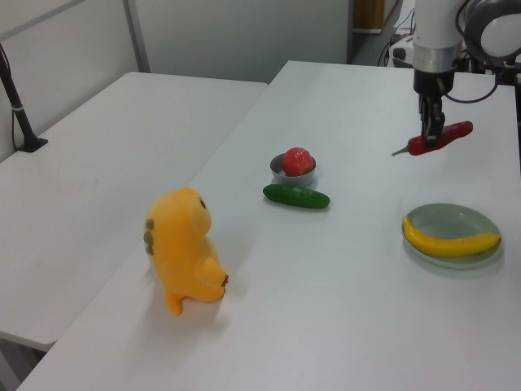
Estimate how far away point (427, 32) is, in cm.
87.9
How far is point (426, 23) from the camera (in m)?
0.87
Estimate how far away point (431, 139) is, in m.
1.03
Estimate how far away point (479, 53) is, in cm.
80.1
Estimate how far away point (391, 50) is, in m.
0.97
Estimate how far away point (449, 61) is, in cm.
90.5
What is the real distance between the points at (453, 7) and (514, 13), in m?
0.11
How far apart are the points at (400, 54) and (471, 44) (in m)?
0.18
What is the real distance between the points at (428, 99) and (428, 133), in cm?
6.9
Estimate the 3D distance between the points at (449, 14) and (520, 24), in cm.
12.7
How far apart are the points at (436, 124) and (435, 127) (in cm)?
1.1
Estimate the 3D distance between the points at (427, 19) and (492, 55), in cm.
13.5
